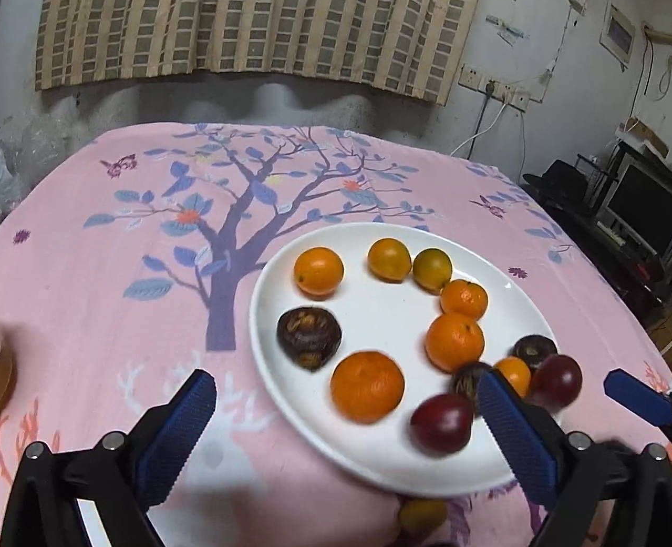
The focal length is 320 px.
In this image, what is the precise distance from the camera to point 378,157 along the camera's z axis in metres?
0.581

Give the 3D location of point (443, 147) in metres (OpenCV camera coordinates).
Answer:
(0.408, -0.485, 1.126)

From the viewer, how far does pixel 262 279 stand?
0.228m

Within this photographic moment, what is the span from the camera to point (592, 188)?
3.483 feet

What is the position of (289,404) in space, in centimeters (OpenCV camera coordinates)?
(-2.5, 7.0, 16.1)

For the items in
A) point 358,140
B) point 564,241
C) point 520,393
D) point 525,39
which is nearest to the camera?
point 520,393

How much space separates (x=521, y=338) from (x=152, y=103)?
1157mm

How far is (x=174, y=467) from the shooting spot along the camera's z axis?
0.238 feet

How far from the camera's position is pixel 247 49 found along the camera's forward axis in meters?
0.712

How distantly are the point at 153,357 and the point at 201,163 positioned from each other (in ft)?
1.049

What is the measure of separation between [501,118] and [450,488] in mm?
1321

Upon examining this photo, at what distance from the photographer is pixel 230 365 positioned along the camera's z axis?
0.206 metres

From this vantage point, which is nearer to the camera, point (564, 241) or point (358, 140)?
point (564, 241)

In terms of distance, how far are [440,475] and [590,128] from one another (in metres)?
1.642

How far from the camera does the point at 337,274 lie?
0.248 m

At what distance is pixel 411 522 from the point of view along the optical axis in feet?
0.437

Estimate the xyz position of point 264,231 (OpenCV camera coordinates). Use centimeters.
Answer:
(-7.5, -4.4, 33.1)

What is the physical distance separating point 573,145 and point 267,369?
1.610 m

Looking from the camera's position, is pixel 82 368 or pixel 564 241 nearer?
pixel 82 368

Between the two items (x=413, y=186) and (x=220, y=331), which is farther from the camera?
(x=413, y=186)

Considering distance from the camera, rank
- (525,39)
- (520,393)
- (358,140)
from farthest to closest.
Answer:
(525,39)
(358,140)
(520,393)

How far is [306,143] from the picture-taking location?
21.56 inches

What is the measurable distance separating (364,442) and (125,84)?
3.880 ft
